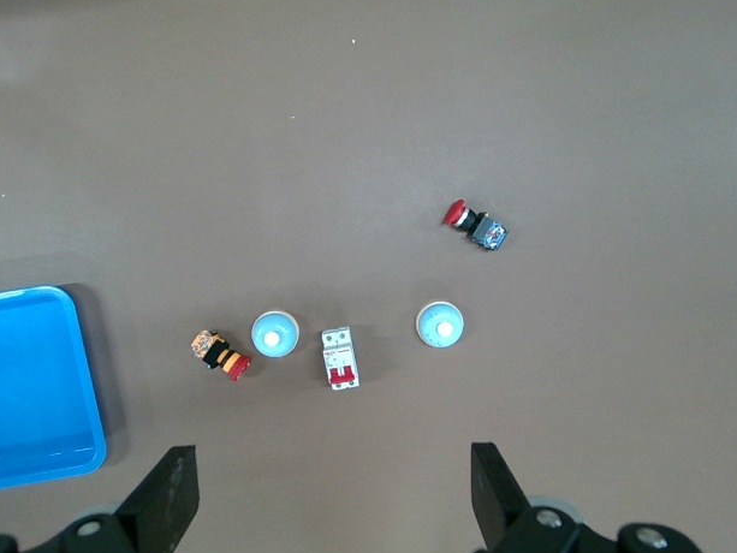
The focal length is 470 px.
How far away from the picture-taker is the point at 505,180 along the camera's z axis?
2.086 feet

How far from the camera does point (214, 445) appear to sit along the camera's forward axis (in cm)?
65.8

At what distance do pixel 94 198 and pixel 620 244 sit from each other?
72.6 cm

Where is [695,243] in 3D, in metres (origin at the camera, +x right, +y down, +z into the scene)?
(0.456, -0.046, 0.648)

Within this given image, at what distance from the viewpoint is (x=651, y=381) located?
663 millimetres

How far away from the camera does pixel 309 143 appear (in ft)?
2.057

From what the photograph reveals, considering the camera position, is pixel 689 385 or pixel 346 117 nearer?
pixel 346 117

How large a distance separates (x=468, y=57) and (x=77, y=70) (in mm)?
520

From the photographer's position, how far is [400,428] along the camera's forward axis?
66.2 centimetres

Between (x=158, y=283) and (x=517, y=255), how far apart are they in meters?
0.498

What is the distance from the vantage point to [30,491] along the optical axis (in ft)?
2.157

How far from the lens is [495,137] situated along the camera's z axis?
24.83 inches

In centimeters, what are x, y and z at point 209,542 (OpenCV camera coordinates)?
(-23.3, 39.2, 67.1)

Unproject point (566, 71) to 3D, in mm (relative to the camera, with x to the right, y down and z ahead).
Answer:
(266, -275, 626)

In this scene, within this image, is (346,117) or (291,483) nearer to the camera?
(346,117)

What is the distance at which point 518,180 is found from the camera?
636mm

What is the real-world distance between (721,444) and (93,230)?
0.945 m

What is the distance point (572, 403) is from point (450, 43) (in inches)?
20.73

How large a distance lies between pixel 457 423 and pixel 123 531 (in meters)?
0.610

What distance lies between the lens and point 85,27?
609 millimetres
